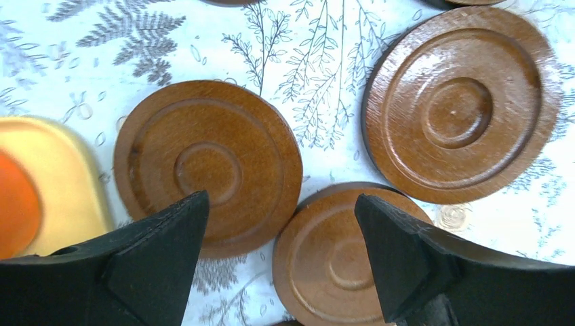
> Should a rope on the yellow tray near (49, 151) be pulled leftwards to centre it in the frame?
no
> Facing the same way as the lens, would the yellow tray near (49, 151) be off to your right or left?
left
